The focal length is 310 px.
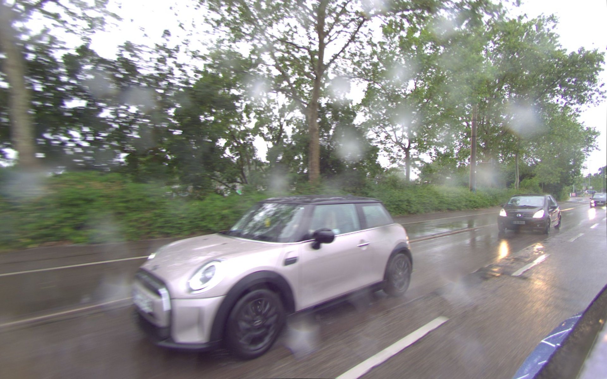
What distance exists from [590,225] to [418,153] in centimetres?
1035

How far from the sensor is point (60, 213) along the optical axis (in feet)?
23.9

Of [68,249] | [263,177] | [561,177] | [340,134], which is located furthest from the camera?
[561,177]

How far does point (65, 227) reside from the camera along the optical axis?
7.18 meters

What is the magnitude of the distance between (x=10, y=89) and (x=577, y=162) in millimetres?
63551

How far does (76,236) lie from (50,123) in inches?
187

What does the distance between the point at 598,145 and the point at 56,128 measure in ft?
207

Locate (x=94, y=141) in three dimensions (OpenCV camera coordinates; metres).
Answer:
(-6.53, -1.36, 9.98)

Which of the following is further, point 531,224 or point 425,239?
point 531,224

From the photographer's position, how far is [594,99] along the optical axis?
87.2 feet

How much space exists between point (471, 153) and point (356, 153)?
1791cm

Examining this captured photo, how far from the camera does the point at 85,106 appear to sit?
9.44 m

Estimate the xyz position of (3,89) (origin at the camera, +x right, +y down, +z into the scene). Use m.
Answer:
(-8.06, -2.53, 8.53)

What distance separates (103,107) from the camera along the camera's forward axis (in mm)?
9881

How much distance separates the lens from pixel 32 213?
6978mm

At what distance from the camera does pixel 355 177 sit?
15529 millimetres

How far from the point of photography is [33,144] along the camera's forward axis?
9586mm

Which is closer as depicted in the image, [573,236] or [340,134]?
[573,236]

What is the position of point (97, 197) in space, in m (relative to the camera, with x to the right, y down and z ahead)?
(-5.04, 0.28, 7.82)

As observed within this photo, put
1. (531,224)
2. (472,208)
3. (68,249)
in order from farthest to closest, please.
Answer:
(472,208) > (531,224) > (68,249)

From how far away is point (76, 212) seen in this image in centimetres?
742

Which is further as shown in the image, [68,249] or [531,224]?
[531,224]

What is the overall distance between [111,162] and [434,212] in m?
16.7
